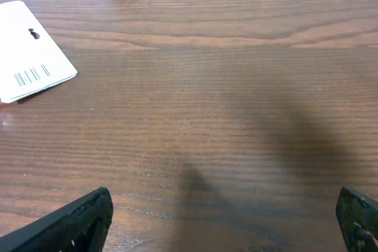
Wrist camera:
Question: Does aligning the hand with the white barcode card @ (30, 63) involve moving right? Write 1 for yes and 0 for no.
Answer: 0

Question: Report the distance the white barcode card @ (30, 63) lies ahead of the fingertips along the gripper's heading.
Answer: Approximately 16.4 cm

